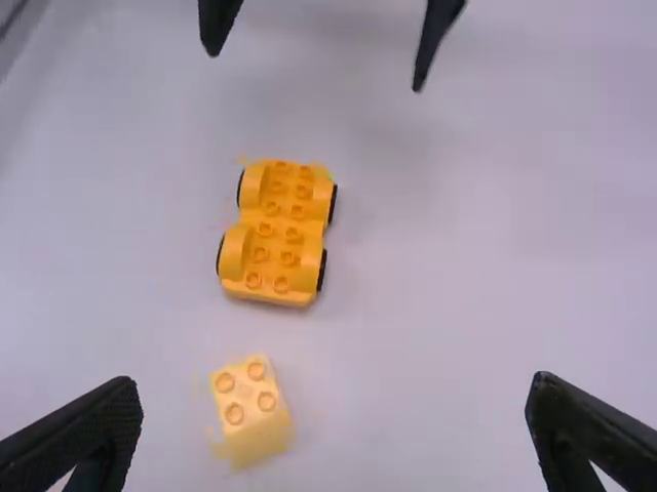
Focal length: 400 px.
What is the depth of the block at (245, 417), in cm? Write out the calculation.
True size ≈ 5.0 cm
Endpoints: (225, 366), (263, 460)
Size in pixels = √((263 - 225)² + (460 - 366)²) = 101 px
Depth = focal length · true size / size in pixels = 400 · 5.0 / 101 = 19.8 cm
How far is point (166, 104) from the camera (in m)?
0.304
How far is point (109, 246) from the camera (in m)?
0.247
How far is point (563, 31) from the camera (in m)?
0.405
